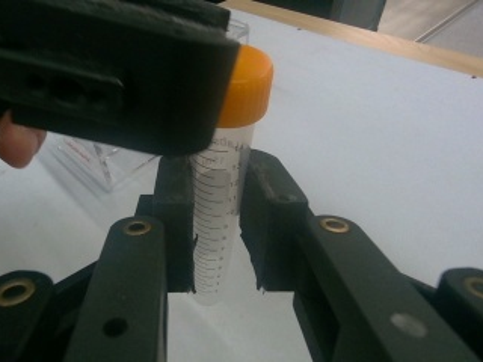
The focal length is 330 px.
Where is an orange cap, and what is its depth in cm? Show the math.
Location: (245, 106)
Endpoints: (239, 125), (260, 51)
Apparent span = √((260 − 239)² + (125 − 51)²) = 77 px
True span ≈ 1.6 cm
Distance = focal length × true span ÷ apparent span = 330 × 1.6 ÷ 77 = 6.9 cm
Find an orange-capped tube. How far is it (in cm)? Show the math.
Location: (221, 162)
Endpoints: (193, 167), (243, 179)
Apparent span = √((243 − 193)² + (179 − 167)²) = 51 px
True span ≈ 1.3 cm
Distance = focal length × true span ÷ apparent span = 330 × 1.3 ÷ 51 = 8.4 cm
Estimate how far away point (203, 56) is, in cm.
5.5
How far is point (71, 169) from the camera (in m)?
0.26
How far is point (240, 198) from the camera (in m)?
0.09
